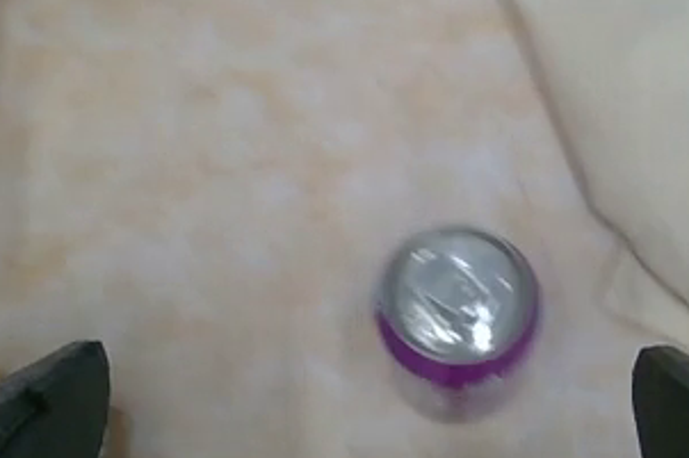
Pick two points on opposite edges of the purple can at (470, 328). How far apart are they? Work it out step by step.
Real span: about 6.2 cm
Edge pixels: (378, 283), (525, 356)
Span in pixels = sqrt((525 - 378)^2 + (356 - 283)^2) = 164 px
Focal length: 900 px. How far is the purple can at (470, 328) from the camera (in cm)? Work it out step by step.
Depth = focal length * real span / span in pixels = 900 * 6.2 / 164 = 34.0 cm
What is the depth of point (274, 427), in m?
0.435
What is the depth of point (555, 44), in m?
0.466
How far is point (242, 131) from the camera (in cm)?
49.3
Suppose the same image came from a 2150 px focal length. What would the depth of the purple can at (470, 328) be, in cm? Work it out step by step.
Depth = focal length * real span / span in pixels = 2150 * 6.2 / 164 = 81.3 cm
